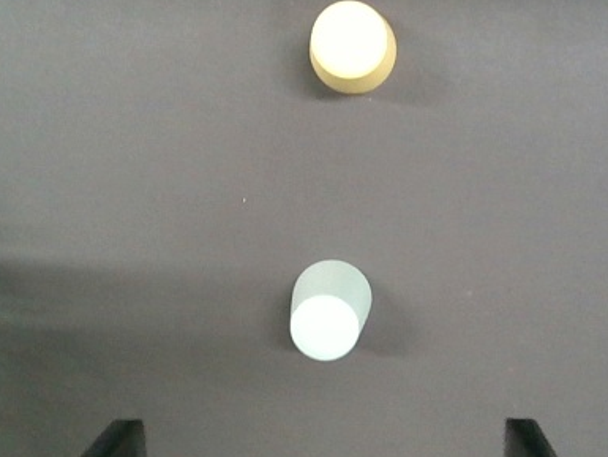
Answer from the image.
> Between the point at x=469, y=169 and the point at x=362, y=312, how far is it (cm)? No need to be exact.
16 centimetres
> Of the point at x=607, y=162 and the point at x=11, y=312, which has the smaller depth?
the point at x=607, y=162
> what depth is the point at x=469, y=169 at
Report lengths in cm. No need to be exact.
55 centimetres
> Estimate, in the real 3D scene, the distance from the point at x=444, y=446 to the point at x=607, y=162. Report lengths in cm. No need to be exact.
31 centimetres
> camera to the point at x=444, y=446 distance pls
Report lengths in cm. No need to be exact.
60 centimetres
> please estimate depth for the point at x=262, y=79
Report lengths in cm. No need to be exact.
55 centimetres
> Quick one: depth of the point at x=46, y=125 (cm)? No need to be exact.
58 centimetres
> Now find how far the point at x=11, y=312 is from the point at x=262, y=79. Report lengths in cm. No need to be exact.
34 centimetres
